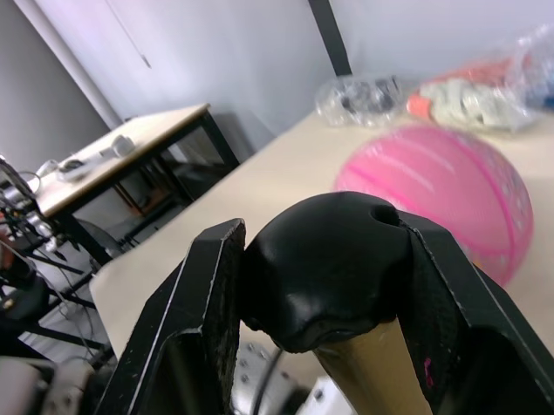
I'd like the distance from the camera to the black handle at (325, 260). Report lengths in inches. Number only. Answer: 2.9
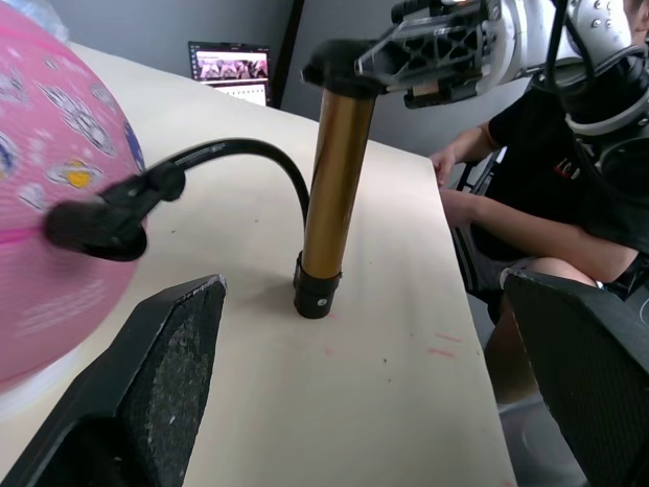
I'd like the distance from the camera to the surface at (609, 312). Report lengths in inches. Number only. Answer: 2.7
